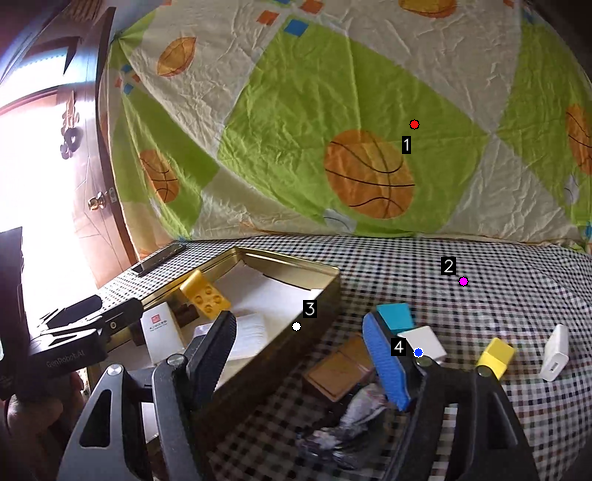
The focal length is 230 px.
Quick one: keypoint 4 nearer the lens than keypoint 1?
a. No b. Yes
b. Yes
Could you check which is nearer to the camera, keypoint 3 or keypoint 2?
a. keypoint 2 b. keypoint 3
b. keypoint 3
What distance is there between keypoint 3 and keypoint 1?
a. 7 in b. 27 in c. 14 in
c. 14 in
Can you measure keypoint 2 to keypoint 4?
7 in
